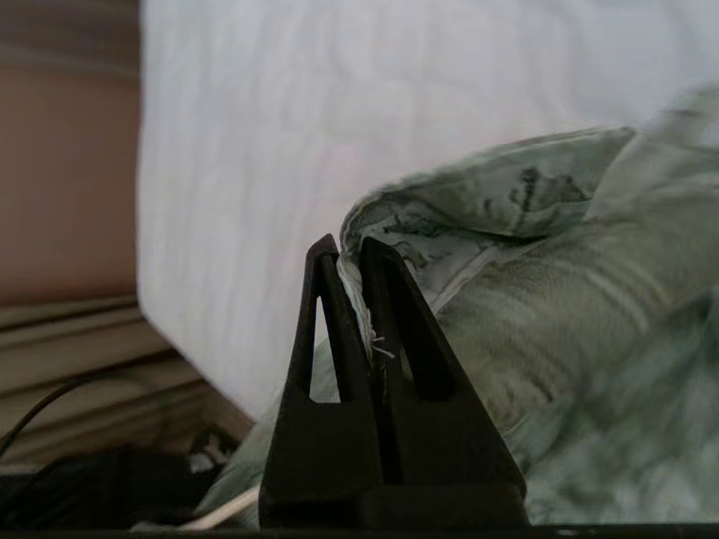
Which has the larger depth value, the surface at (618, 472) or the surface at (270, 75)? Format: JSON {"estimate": "surface at (270, 75)"}
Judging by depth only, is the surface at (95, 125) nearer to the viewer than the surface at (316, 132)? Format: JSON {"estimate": false}
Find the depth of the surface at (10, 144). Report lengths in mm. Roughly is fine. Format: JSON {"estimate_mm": 1275}
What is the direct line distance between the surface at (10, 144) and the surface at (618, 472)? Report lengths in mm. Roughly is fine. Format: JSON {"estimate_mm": 1566}
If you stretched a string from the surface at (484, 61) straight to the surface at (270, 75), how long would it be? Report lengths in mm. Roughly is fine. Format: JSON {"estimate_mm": 263}
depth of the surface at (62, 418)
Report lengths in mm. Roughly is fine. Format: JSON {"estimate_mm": 1354}
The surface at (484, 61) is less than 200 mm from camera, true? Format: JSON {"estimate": false}
